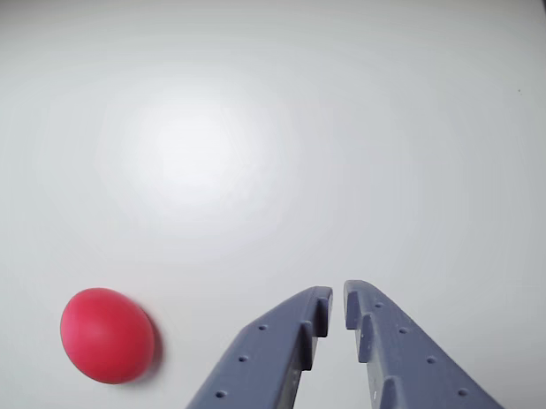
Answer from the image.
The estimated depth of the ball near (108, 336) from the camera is 27.2 centimetres.
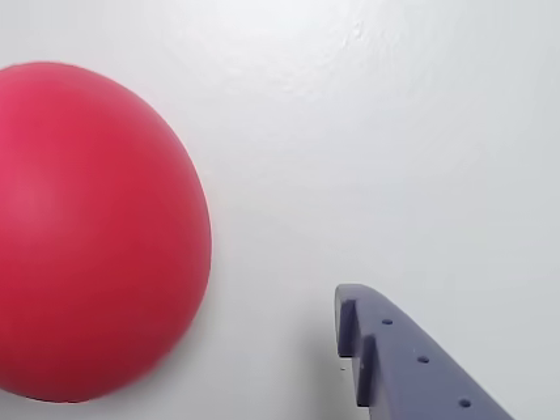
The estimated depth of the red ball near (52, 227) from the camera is 11.4 centimetres.
